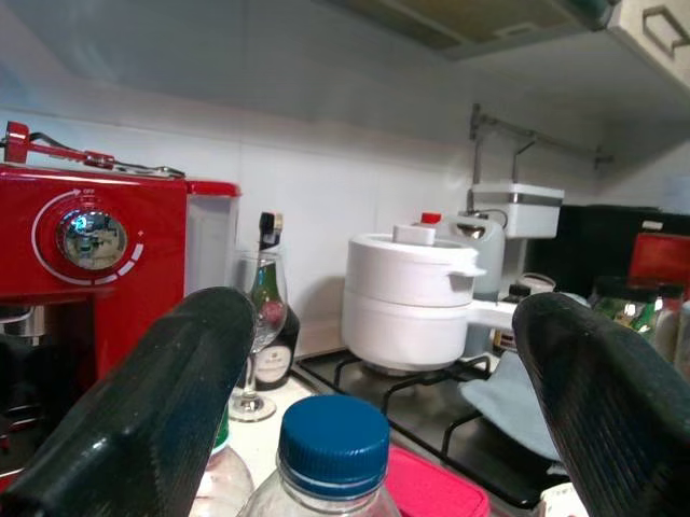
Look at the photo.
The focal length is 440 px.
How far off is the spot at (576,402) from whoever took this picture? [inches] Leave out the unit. 2.9
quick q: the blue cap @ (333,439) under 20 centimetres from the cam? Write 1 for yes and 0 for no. 1
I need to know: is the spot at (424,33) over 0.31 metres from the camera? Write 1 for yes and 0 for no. 1
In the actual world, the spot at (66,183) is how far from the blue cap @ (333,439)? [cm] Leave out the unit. 29.6
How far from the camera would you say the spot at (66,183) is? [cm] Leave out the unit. 31.1
